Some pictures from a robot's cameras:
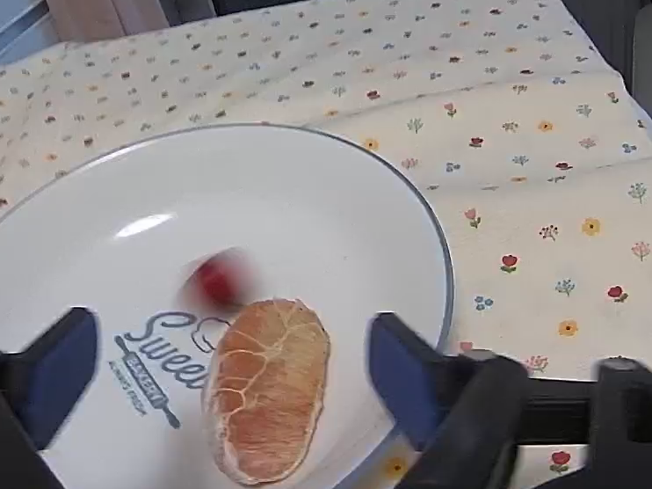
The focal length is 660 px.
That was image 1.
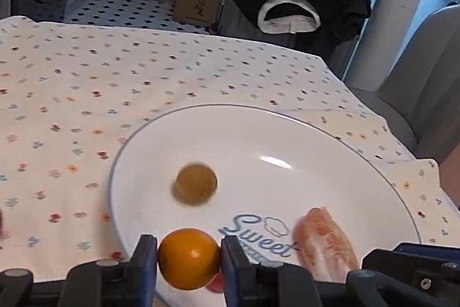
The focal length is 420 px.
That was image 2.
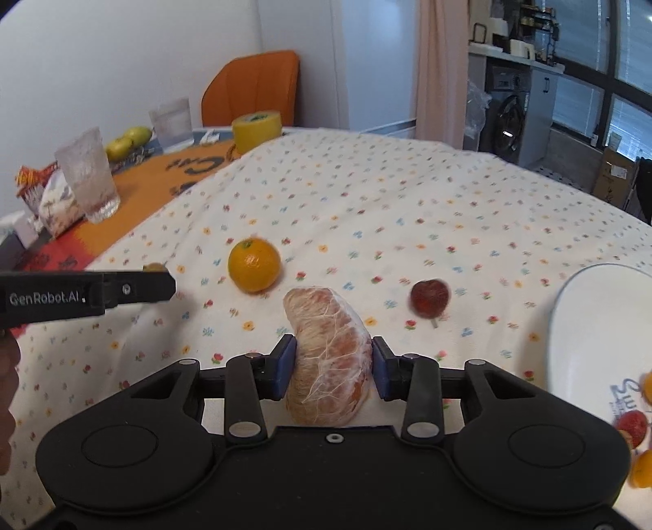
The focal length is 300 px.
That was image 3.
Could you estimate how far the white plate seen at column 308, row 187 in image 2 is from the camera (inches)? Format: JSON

{"estimate_in": 12.3}

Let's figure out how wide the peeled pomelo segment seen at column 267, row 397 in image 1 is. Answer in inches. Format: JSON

{"estimate_in": 1.5}

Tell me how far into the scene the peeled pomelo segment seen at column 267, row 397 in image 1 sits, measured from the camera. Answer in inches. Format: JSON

{"estimate_in": 7.9}

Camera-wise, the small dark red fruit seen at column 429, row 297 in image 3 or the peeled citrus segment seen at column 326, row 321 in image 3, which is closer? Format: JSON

{"estimate": "peeled citrus segment"}

